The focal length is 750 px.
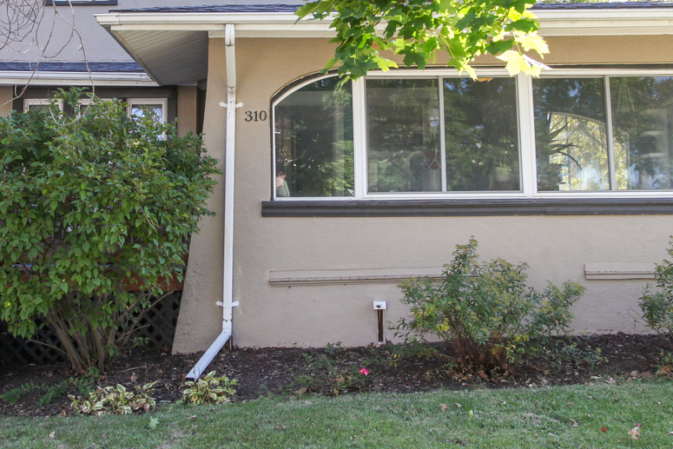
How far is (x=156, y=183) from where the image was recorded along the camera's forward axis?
6.11 meters

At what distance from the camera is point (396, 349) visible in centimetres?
681

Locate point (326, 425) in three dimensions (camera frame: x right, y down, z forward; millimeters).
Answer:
(-88, 1318, 5114)

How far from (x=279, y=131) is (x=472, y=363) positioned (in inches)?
113

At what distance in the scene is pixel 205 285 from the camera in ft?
24.1

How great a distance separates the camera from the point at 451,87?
767cm

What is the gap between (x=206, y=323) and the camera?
7.33 m

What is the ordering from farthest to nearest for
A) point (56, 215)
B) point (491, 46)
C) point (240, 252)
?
point (240, 252) → point (56, 215) → point (491, 46)

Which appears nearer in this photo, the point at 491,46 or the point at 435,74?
the point at 491,46

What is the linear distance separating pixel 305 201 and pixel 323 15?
400 cm

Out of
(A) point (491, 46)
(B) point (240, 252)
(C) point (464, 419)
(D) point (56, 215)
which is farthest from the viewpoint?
(B) point (240, 252)

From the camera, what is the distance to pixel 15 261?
6037mm

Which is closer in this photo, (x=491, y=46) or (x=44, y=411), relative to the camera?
(x=491, y=46)

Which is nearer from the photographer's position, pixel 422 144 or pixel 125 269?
pixel 125 269

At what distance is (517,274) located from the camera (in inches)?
259

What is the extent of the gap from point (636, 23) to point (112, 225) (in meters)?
5.13

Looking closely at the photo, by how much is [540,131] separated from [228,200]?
328cm

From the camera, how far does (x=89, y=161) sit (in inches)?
238

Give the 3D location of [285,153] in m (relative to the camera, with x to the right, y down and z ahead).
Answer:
(-0.53, -0.73, 7.49)

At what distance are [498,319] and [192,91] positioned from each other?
581 cm

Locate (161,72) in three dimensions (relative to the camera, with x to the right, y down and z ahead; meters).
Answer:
(-2.17, -1.89, 8.94)

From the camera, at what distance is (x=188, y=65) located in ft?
28.7

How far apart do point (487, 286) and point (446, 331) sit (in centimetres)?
50
